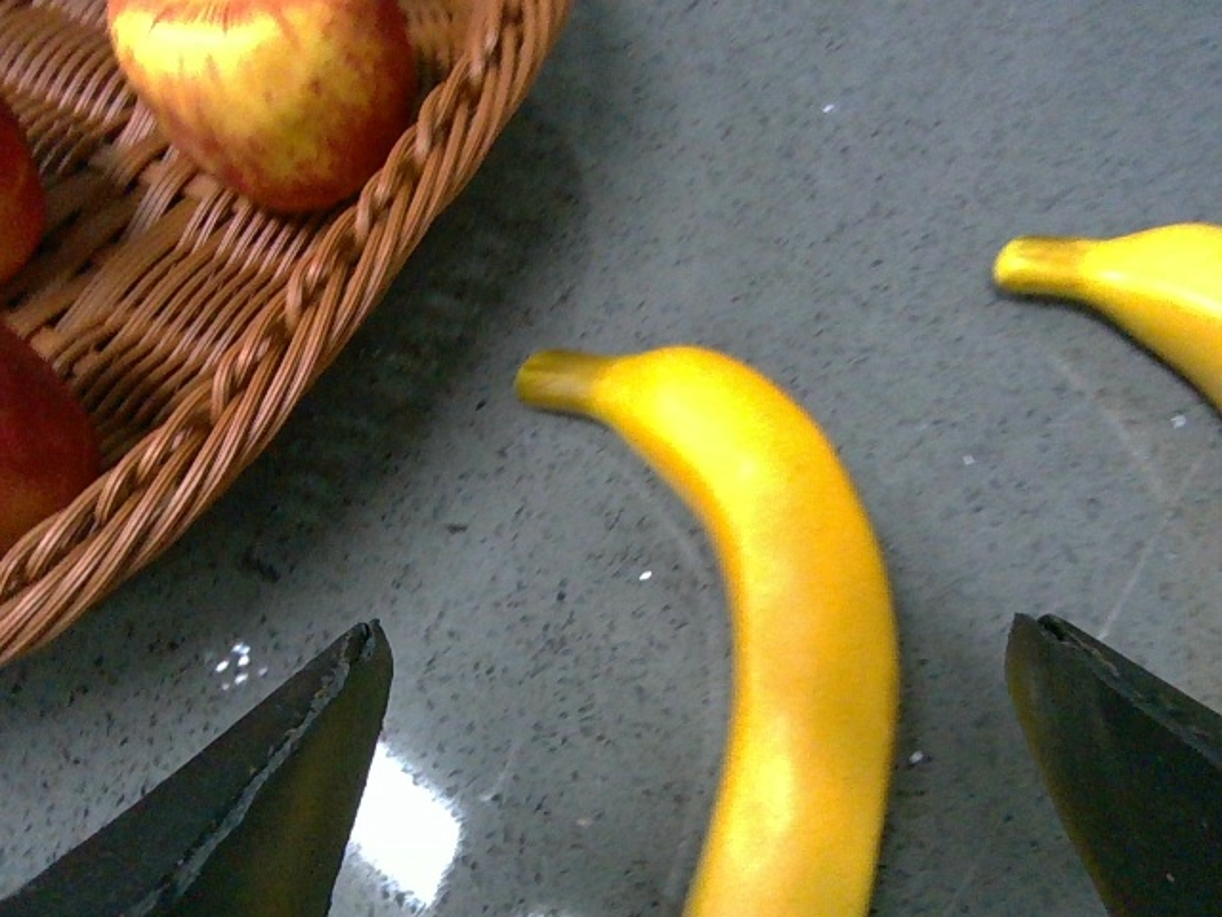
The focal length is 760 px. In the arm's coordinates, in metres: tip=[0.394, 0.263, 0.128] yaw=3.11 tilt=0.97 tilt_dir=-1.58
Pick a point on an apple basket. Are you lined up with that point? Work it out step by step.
Apple basket: pixel (188, 310)
Spot straight below the gripper: (650, 727)
Gap right in the picture ≈ -0.126 m
Gap up in the picture ≈ 0.102 m
Picture right, in the arm's axes = (cos(yaw), sin(yaw)) = (cos(3.11), sin(3.11)) = (-1.000, 0.032)
Picture up, in the arm's axes = (-sin(yaw), cos(yaw)) = (-0.032, -1.000)
Move = gap right × picture right + gap up × picture up = -0.126 × (-1.000, 0.032) + 0.102 × (-0.032, -1.000) = (0.123, -0.106) m
New position = tip + move = (0.394, 0.263) + (0.123, -0.106) = (0.517, 0.157) m
Length of the move = √(0.123² + (-0.106)²) = 0.162 m
Lined up (within 0.02 m)? 0.162 ≥ 0.02, so no
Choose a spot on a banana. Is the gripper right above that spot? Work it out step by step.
Banana: pixel (795, 830)
Spot straight below the gripper: (650, 727)
Gap right in the picture ≈ 0.028 m
Gap up in the picture ≈ -0.023 m
Picture right, in the arm's axes = (cos(yaw), sin(yaw)) = (cos(3.11), sin(3.11)) = (-1.000, 0.032)
Picture up, in the arm's axes = (-sin(yaw), cos(yaw)) = (-0.032, -1.000)
Move = gap right × picture right + gap up × picture up = 0.028 × (-1.000, 0.032) + (-0.023) × (-0.032, -1.000) = (-0.027, 0.024) m
New position = tip + move = (0.394, 0.263) + (-0.027, 0.024) = (0.367, 0.287) m
Length of the move = √((-0.027)² + 0.024²) = 0.036 m
Lined up (within 0.02 m)? 0.036 ≥ 0.02, so no
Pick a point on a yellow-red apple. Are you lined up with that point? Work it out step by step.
Yellow-red apple: pixel (23, 201)
Spot straight below the gripper: (650, 727)
Gap right in the picture ≈ -0.163 m
Gap up in the picture ≈ 0.121 m
Picture right, in the arm's axes = (cos(yaw), sin(yaw)) = (cos(3.11), sin(3.11)) = (-1.000, 0.032)
Picture up, in the arm's axes = (-sin(yaw), cos(yaw)) = (-0.032, -1.000)
Move = gap right × picture right + gap up × picture up = -0.163 × (-1.000, 0.032) + 0.121 × (-0.032, -1.000) = (0.159, -0.126) m
New position = tip + move = (0.394, 0.263) + (0.159, -0.126) = (0.553, 0.137) m
Length of the move = √(0.159² + (-0.126)²) = 0.203 m
Lined up (within 0.02 m)? 0.203 ≥ 0.02, so no
